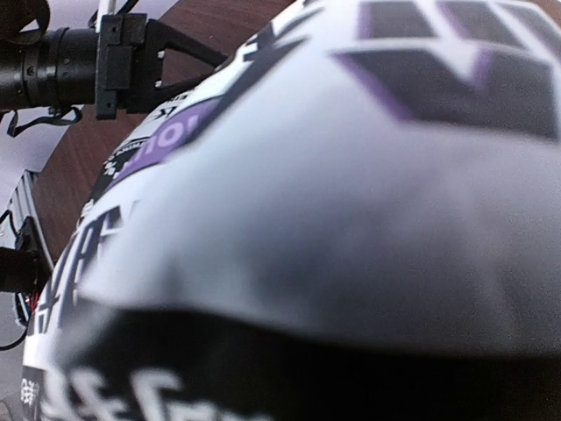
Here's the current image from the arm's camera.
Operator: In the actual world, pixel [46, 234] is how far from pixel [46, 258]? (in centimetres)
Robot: Roughly 3.7 cm in a straight line.
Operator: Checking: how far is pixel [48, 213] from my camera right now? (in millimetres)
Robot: 351 mm, roughly.
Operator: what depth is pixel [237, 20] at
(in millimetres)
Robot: Maybe 319 mm.
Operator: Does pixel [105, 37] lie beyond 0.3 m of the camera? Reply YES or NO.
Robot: NO
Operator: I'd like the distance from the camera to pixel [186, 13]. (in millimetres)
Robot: About 360 mm from the camera.
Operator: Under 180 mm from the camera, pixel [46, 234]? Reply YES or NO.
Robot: NO
